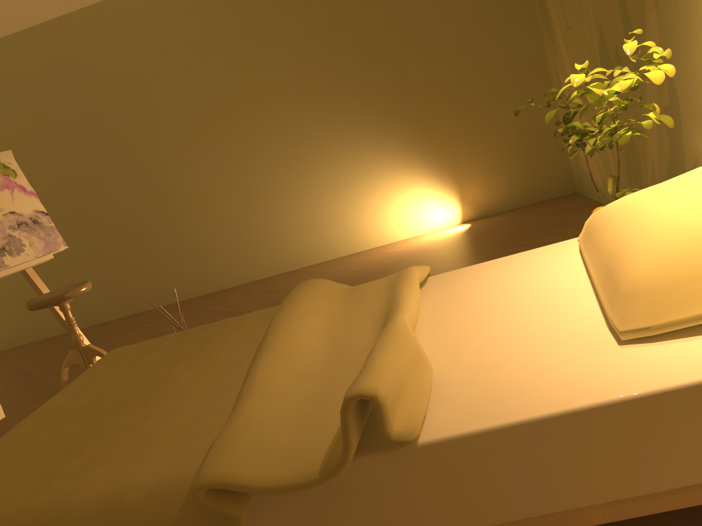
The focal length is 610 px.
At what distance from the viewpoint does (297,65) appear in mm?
4598

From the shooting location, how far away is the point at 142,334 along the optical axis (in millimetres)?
4293

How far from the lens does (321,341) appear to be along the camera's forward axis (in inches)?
59.8

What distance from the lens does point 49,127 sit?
488cm

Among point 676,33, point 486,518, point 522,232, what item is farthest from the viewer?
point 522,232

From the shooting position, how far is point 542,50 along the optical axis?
4.42m

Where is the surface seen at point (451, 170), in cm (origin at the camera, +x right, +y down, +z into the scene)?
(77, -71, 468)

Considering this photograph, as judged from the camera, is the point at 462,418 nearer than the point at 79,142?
Yes

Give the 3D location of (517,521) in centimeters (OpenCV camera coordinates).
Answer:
(28, 43, 102)

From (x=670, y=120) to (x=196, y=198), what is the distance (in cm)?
381

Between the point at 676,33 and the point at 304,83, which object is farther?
the point at 304,83

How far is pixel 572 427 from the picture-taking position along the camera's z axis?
97 cm

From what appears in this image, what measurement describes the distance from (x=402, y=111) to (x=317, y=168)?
781 millimetres

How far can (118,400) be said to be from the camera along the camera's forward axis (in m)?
1.57

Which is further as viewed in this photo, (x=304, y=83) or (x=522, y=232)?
(x=304, y=83)

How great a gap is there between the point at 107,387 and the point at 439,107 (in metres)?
3.51

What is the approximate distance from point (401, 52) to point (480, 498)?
4.01m

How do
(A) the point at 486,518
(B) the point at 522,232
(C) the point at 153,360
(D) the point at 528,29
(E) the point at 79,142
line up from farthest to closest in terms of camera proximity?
(E) the point at 79,142 > (D) the point at 528,29 > (B) the point at 522,232 > (C) the point at 153,360 > (A) the point at 486,518

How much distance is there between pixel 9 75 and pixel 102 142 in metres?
0.88

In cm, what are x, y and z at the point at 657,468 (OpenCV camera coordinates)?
(49, 33, 97)

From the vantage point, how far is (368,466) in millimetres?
1017

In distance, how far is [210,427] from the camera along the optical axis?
1.21 m

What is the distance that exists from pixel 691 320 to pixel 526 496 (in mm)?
425
